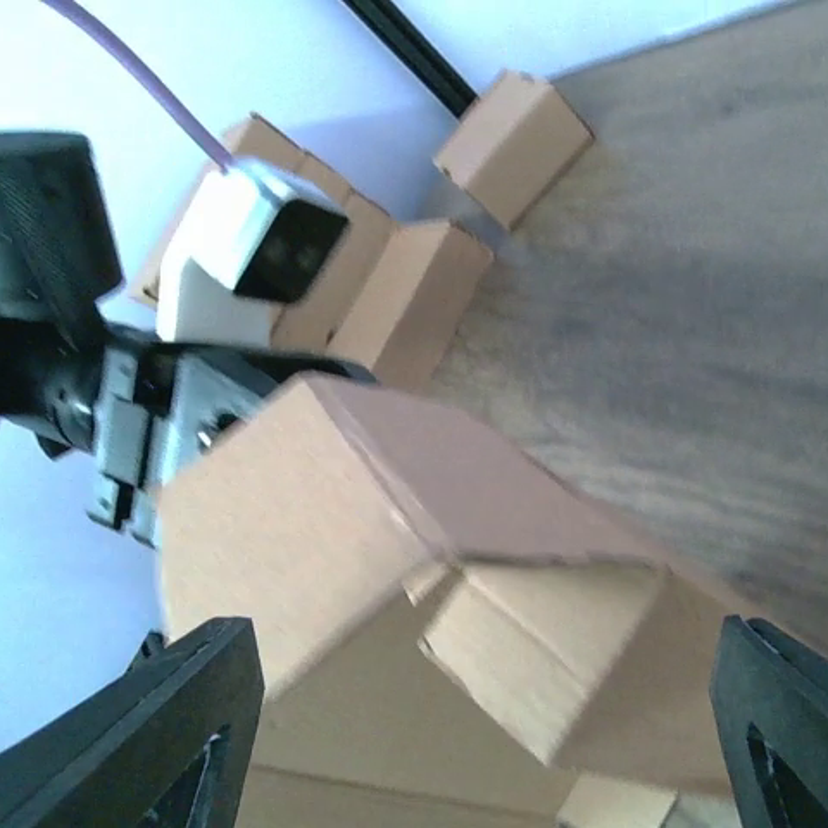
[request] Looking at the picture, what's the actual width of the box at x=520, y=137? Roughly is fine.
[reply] 11 centimetres
